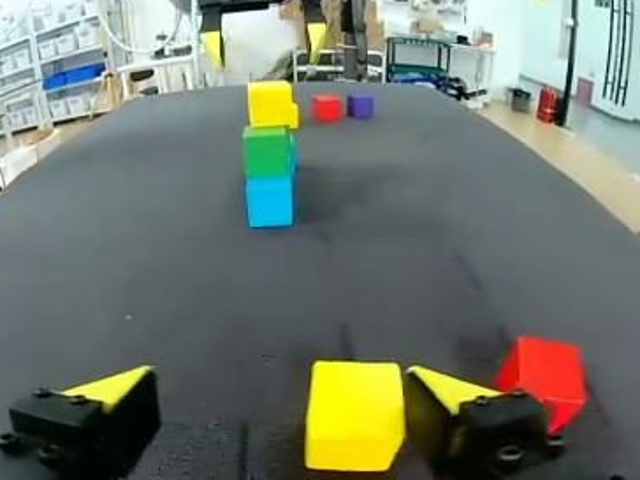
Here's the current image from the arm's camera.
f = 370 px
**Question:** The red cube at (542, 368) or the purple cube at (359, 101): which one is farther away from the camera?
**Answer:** The purple cube

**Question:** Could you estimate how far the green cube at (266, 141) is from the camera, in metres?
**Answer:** 0.243 metres

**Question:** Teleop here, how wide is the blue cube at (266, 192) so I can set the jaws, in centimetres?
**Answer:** 3.1 centimetres

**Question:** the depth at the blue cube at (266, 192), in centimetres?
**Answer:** 24.4 centimetres

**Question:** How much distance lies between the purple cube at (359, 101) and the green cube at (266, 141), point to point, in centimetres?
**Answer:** 29.6 centimetres

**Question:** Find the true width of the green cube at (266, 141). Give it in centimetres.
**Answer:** 3.2 centimetres

